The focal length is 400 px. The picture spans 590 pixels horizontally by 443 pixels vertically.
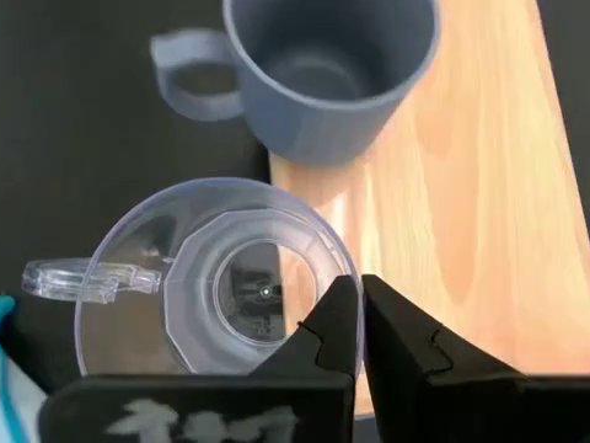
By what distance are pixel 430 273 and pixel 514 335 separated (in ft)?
0.21

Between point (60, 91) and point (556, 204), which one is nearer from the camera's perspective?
point (556, 204)

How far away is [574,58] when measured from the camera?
32.6 cm

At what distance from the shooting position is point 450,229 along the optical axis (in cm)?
24.8

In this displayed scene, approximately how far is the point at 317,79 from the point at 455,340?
211 mm

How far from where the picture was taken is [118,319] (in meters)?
0.13

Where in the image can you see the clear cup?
[207, 289]

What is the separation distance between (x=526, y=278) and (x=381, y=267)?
0.09 meters

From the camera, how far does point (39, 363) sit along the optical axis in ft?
0.83

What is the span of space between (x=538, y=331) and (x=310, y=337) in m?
0.23

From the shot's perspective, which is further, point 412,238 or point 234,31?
point 412,238

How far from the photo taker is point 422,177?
25.4cm

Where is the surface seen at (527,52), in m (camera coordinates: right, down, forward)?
(0.165, -0.120, 0.270)

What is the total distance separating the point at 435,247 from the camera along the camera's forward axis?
0.24 m

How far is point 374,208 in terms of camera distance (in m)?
0.25

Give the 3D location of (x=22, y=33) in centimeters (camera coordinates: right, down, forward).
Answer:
(-19.3, -13.4, 29.2)

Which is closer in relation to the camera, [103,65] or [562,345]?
[562,345]

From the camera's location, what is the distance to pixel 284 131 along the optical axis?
0.19 metres
